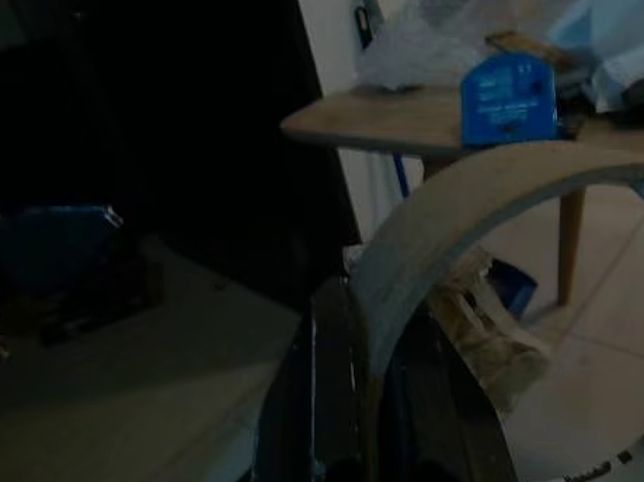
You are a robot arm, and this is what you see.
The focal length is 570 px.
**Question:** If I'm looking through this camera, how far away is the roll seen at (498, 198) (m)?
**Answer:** Roughly 0.079 meters.

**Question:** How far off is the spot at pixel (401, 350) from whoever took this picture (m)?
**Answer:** Roughly 0.078 meters.

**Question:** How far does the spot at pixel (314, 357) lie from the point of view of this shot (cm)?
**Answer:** Roughly 7.7 centimeters.

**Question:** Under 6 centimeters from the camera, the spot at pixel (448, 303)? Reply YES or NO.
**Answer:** NO.

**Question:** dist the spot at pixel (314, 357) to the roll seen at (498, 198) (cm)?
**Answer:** Roughly 3.3 centimeters.

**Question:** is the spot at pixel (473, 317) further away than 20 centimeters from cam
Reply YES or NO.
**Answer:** NO.

